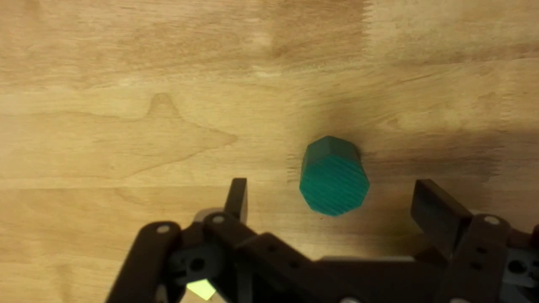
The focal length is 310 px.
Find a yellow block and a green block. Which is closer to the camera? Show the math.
Yellow block: pixel (201, 289), depth: about 23.0 cm
Green block: pixel (334, 185), depth: about 17.6 cm
Compare the depths: 17.6 < 23.0
Closer: green block
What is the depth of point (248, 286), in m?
0.099
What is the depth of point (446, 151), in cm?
19.8
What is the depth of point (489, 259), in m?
0.087
